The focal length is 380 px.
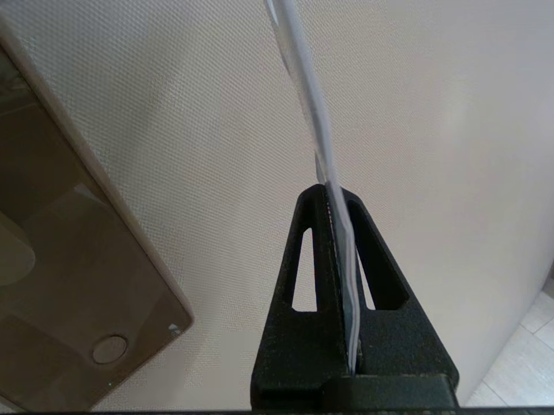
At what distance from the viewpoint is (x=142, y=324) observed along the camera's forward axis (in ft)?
0.58

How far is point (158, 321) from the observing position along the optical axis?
0.598 feet

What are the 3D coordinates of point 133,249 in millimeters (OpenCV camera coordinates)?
(-60, 18, 161)

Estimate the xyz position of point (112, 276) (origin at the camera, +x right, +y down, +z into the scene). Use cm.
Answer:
(-6.8, 2.9, 15.9)

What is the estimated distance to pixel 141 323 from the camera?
0.18 m

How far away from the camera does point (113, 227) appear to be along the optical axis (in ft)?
0.50

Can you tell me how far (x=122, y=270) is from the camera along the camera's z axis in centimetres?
16.1

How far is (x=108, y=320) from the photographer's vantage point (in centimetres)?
16.4

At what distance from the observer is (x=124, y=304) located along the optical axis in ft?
0.55

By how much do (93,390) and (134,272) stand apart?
2.31 inches

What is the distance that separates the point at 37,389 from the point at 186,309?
6.7 cm

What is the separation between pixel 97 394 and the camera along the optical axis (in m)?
0.17

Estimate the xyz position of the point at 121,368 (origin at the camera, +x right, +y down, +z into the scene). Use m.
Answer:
(-0.072, 0.075, 0.177)

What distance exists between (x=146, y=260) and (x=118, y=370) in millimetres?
56

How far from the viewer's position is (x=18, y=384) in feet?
0.49
